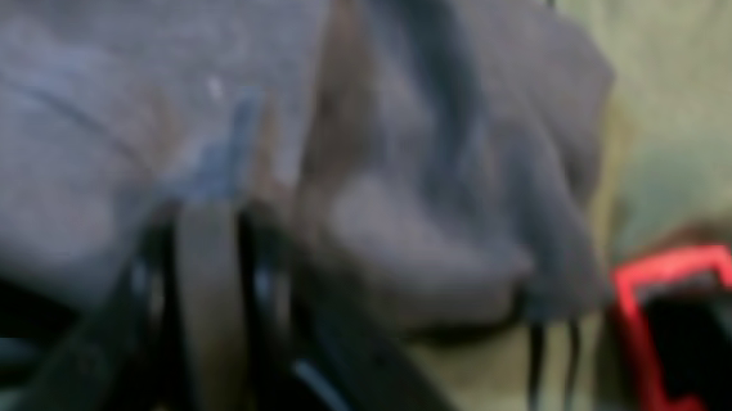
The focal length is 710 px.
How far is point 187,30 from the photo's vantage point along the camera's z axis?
154 millimetres

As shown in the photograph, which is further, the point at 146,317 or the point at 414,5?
the point at 414,5

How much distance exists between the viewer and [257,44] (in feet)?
0.51

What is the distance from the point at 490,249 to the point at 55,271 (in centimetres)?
8.9

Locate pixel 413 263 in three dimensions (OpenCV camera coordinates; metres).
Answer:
(0.009, 0.013, 0.154)

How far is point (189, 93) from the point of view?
14.8 centimetres

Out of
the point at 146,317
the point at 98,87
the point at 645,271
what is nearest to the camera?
the point at 146,317

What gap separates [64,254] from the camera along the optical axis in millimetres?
129

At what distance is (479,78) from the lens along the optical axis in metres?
0.16

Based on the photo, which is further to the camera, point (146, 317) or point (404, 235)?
point (404, 235)

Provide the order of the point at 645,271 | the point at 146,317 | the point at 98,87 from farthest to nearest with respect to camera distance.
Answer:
the point at 645,271 → the point at 98,87 → the point at 146,317

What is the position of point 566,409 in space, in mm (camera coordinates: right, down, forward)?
(47, 49, 174)

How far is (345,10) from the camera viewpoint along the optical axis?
16.9cm

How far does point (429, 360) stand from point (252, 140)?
6.9 centimetres

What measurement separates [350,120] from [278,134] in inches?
0.87

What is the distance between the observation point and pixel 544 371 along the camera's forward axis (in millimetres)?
174

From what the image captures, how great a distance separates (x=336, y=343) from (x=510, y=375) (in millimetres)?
101

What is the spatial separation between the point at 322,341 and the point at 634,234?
0.12 meters

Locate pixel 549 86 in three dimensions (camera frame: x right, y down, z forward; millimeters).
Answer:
(41, -26, 178)

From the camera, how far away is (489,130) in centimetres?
15.8

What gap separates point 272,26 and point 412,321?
7.1cm

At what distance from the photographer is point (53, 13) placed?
0.489ft
